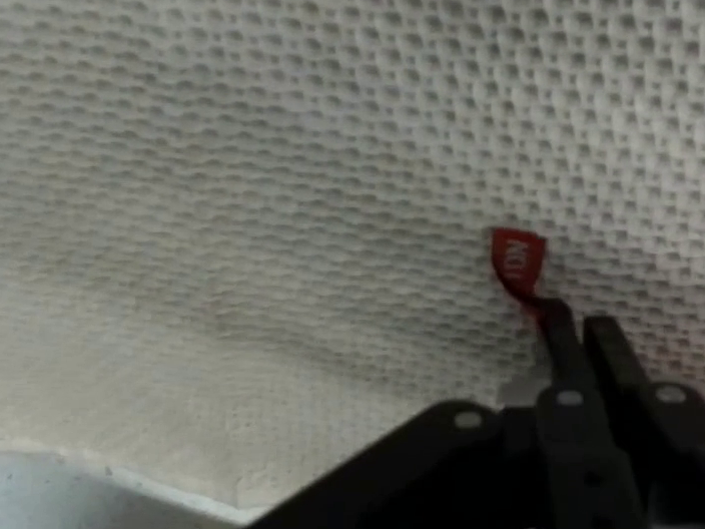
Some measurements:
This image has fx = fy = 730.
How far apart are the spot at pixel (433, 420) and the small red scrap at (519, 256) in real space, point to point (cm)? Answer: 6.4
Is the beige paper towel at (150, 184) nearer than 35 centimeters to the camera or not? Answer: Yes.
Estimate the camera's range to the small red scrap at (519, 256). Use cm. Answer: 17.0
